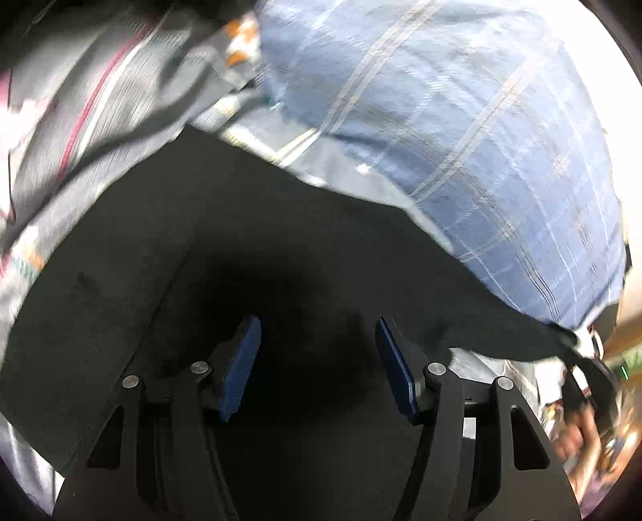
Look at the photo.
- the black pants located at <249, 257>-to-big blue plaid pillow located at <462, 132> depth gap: 3.8 inches
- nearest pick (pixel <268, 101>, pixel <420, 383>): pixel <420, 383>
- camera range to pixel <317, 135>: 10.6 inches
